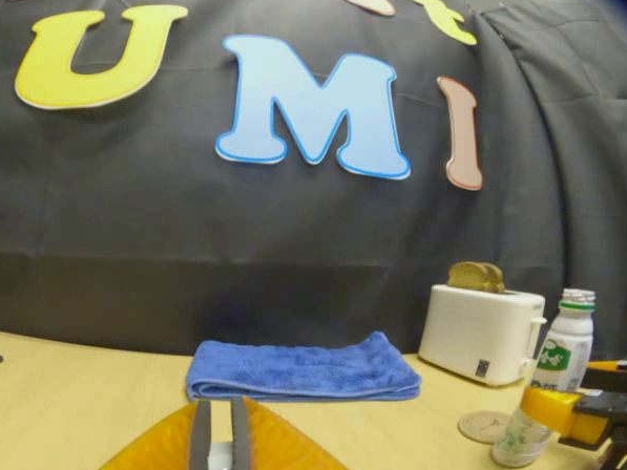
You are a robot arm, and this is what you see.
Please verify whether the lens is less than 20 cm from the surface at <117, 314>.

No

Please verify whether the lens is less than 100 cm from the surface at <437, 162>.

Yes

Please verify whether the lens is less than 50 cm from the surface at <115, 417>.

Yes

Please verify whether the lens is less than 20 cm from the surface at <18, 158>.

No

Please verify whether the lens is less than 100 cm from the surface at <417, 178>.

Yes

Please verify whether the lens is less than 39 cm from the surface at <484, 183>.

No

